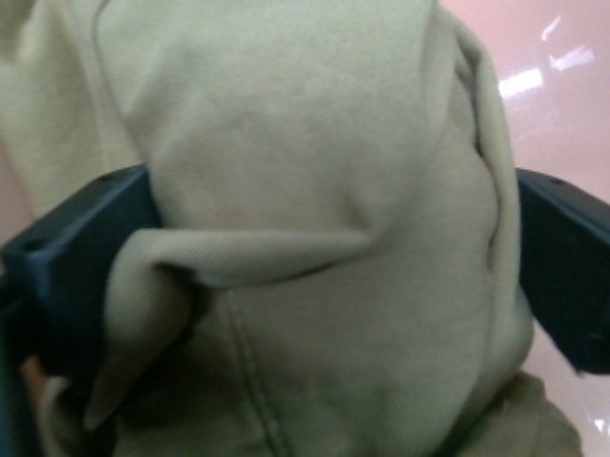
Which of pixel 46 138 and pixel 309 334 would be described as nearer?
pixel 309 334

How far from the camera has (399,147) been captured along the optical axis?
72 millimetres

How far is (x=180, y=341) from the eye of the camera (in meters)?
0.084

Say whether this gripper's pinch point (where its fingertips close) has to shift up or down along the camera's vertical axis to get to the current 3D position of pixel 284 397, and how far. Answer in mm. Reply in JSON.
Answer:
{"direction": "down", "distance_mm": 36}

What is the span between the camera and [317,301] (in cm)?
7.7

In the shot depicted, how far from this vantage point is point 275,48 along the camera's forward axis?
0.075 m

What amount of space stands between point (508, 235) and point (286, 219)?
1.73 inches

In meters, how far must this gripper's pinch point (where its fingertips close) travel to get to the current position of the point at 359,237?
0.035

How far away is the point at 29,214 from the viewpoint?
120 millimetres

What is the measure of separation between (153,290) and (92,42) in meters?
0.068

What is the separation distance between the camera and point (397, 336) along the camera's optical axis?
75mm

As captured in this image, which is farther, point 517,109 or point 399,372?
point 517,109

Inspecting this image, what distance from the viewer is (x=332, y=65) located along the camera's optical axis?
0.074 m

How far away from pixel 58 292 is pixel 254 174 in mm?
38

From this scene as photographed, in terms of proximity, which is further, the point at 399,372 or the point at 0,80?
the point at 0,80

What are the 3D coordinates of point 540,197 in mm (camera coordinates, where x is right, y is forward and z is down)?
(46, 82, -6)

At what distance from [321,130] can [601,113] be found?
0.094 metres

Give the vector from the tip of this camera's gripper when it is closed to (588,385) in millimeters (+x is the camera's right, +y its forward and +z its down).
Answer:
(79, 11, 50)

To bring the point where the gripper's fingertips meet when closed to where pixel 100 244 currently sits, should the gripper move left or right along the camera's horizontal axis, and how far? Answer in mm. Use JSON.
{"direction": "left", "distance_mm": 39}

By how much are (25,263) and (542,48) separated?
0.137 metres

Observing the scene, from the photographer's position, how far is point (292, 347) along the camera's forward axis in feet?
0.251

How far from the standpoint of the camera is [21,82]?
4.14 inches

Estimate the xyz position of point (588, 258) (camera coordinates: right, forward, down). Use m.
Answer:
(0.048, 0.071, 0.005)

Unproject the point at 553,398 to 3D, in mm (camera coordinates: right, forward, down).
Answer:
(72, 120, 49)

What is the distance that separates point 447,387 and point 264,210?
46 millimetres
